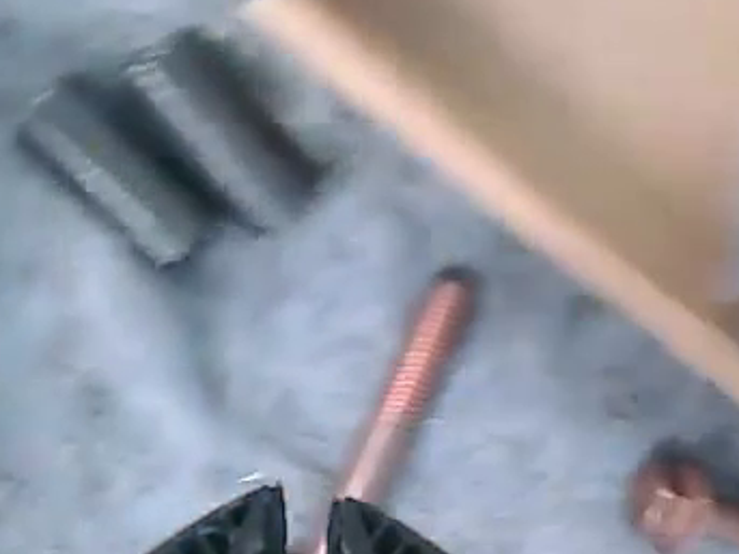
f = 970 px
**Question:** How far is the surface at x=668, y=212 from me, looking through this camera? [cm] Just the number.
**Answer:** 18.4

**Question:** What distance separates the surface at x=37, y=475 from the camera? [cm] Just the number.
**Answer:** 19.7

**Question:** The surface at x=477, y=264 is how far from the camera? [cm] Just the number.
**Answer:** 18.8

